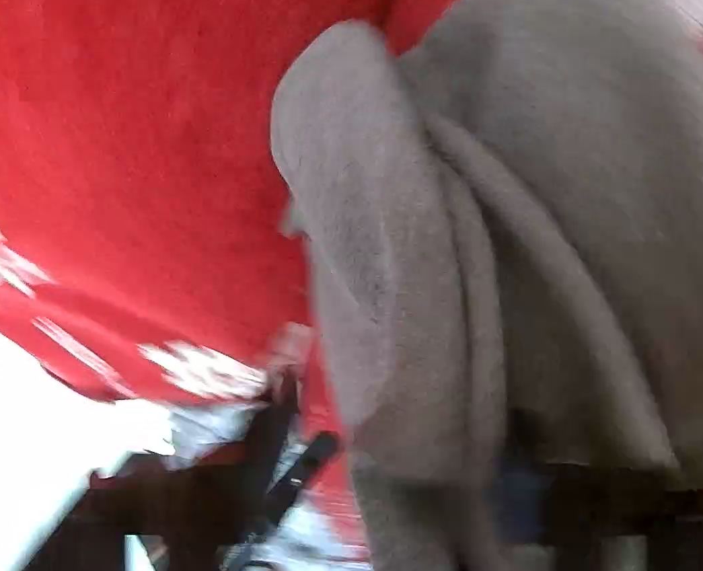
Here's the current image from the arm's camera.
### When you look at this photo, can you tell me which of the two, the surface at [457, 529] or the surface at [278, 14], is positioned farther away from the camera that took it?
The surface at [278, 14]

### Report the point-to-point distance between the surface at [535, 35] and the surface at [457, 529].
12.6 cm

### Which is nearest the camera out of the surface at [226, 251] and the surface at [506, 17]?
The surface at [506, 17]

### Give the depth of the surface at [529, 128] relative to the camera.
9.5 cm

